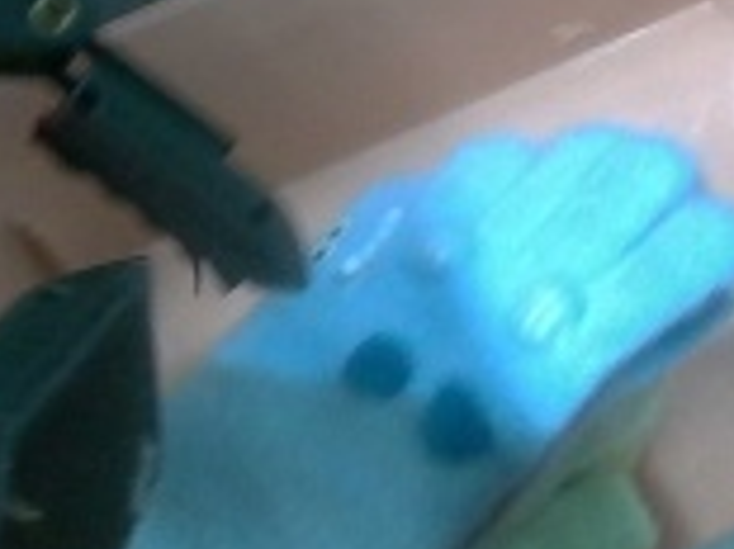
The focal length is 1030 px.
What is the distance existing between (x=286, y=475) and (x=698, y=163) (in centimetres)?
16.4

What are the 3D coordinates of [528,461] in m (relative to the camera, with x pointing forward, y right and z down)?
(0.176, 0.028, 0.032)

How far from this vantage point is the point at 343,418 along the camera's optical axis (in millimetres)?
187

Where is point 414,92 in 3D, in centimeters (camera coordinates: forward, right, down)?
(30.9, 1.5, -5.5)

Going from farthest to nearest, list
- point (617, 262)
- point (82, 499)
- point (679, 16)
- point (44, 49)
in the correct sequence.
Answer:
point (679, 16), point (617, 262), point (44, 49), point (82, 499)

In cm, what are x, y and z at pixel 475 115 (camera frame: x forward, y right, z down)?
(31.6, 3.4, -4.9)

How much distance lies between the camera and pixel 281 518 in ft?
0.59

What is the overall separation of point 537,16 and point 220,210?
19.3 cm

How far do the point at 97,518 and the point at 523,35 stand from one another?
9.94 inches

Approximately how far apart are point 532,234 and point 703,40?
15.3 cm

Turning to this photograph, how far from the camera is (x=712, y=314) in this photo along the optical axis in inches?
6.88

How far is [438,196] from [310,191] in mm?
113

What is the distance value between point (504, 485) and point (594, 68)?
7.01 inches

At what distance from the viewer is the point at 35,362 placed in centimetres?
7.8

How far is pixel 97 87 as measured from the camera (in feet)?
0.42

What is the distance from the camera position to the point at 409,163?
31.3cm

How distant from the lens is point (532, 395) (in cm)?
17.8

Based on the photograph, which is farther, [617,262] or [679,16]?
[679,16]

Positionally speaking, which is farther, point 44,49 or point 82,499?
point 44,49

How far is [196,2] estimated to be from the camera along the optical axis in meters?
0.27

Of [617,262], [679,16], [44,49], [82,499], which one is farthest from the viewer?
[679,16]

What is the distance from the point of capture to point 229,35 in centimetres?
27.7
